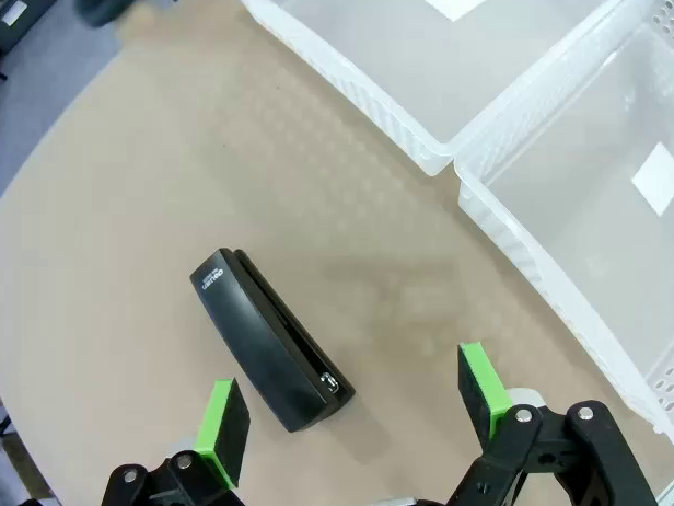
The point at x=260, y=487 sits 0.241 m from the camera.
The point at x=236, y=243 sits 0.261 m from the camera.
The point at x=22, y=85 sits 1.512 m from the camera.
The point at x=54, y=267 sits 0.285 m from the camera.
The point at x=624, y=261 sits 0.219 m from the camera.
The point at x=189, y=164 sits 0.273 m from the camera.
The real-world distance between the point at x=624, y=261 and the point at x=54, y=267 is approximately 0.445 m.
